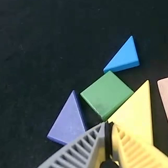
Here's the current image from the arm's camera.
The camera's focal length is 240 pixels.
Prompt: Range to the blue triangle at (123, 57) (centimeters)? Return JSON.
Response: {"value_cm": 22.0}

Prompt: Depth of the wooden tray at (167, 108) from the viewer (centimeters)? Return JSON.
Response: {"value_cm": 18.7}

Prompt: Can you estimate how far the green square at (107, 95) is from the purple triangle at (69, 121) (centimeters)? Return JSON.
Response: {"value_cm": 3.8}

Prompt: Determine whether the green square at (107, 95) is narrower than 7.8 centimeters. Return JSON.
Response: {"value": true}

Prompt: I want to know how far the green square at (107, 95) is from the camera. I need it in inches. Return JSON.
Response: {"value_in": 7.9}

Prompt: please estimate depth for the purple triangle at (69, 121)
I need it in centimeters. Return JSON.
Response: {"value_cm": 19.7}

